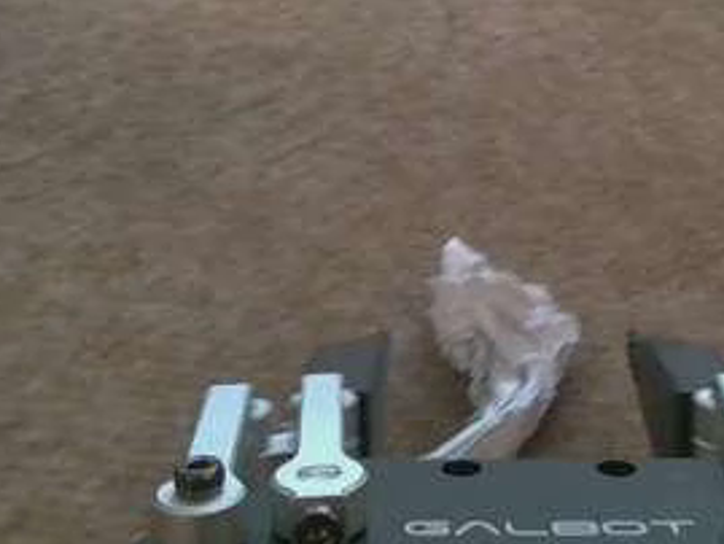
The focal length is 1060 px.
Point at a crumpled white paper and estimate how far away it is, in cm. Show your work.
Position in the image: (499, 332)
Edges: (439, 348), (573, 350)
Size in the image = sqrt((573 - 439)^2 + (350 - 348)^2) = 134 px
Physical size ≈ 2.9 cm
Distance = focal length * physical size / size in the image = 1060 * 2.9 / 134 = 22.9 cm
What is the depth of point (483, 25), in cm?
33.5
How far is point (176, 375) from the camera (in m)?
0.223
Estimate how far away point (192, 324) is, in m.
0.234
